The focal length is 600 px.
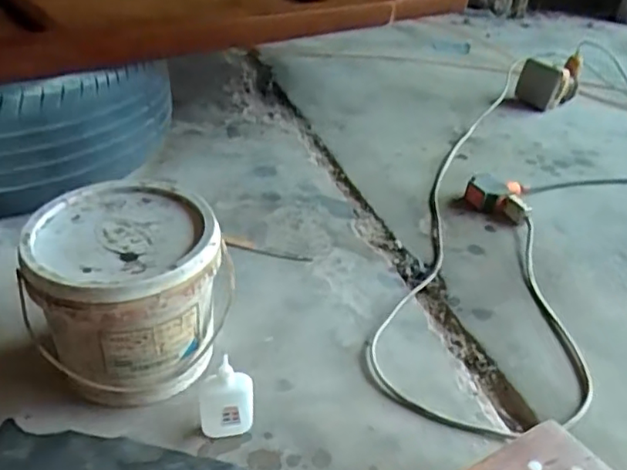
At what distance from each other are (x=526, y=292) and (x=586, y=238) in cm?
20.6

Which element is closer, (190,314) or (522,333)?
(190,314)

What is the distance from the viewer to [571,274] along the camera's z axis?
0.879 m

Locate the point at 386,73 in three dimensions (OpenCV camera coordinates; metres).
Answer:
(0.174, -0.383, 1.427)

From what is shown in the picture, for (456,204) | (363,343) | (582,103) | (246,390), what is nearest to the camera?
(246,390)

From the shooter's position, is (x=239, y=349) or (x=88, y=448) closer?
(x=88, y=448)

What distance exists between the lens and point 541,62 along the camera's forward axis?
134.8 centimetres

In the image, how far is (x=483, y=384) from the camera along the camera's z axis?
28.48 inches

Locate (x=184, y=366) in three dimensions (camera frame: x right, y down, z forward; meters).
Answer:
(-0.135, 0.138, 0.638)

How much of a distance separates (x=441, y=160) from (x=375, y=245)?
289 mm

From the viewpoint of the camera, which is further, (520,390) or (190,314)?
(520,390)

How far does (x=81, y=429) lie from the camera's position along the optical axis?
616mm

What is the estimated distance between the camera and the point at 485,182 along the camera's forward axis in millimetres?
1011

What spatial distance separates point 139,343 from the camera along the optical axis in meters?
0.585

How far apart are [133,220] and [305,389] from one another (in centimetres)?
26.6

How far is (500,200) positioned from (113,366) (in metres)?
0.652

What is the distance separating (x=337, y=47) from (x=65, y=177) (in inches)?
39.61

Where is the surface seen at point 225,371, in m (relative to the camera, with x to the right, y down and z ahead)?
(-0.084, 0.130, 0.579)

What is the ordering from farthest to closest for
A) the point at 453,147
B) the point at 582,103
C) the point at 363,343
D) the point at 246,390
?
the point at 582,103
the point at 453,147
the point at 363,343
the point at 246,390

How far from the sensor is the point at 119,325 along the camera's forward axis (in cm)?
56.2

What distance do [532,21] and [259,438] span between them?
6.490ft

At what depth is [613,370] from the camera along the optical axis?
2.347ft

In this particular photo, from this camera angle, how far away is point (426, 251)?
0.900 meters
